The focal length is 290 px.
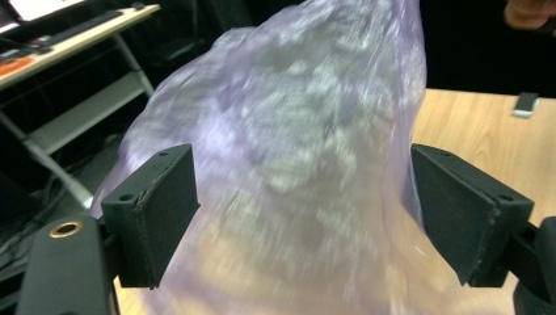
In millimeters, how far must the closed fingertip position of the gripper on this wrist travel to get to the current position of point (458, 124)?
410

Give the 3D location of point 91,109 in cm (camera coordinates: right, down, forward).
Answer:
(-117.8, -30.3, 178.2)

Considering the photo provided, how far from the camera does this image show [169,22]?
2044mm

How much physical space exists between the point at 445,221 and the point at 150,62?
2.213 meters

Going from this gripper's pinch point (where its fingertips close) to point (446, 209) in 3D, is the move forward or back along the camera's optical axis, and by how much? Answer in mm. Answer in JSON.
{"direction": "back", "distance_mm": 51}

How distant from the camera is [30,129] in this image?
1631mm

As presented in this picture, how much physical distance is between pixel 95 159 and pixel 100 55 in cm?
69.5

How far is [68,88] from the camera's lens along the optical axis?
1764 millimetres

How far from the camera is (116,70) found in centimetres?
197.1

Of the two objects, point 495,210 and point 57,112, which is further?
point 57,112

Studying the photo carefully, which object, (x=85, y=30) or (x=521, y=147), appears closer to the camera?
(x=521, y=147)

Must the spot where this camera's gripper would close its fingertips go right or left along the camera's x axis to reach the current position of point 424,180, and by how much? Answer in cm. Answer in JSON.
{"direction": "right", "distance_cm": 2.6}

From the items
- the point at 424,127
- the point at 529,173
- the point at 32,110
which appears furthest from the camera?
the point at 32,110

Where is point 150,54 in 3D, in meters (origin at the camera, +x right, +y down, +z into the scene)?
(-0.891, -0.719, 1.972)

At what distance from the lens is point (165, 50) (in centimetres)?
190.9

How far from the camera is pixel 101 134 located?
2027 mm

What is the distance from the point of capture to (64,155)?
72.33 inches

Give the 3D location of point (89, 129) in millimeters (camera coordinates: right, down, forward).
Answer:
(-1297, -196, 1947)

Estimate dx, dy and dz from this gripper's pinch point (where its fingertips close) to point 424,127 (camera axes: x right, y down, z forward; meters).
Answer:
(0.216, -0.053, 0.323)

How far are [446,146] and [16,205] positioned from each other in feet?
6.171

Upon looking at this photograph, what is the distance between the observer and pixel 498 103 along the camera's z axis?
1.423ft

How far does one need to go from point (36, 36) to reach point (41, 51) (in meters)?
0.337

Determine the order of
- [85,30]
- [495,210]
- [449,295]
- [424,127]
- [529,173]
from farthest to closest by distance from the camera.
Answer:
1. [85,30]
2. [424,127]
3. [529,173]
4. [449,295]
5. [495,210]

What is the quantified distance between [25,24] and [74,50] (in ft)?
1.456

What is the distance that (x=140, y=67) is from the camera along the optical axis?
1.981m

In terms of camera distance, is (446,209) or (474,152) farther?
(474,152)

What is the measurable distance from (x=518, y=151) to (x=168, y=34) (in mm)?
2286
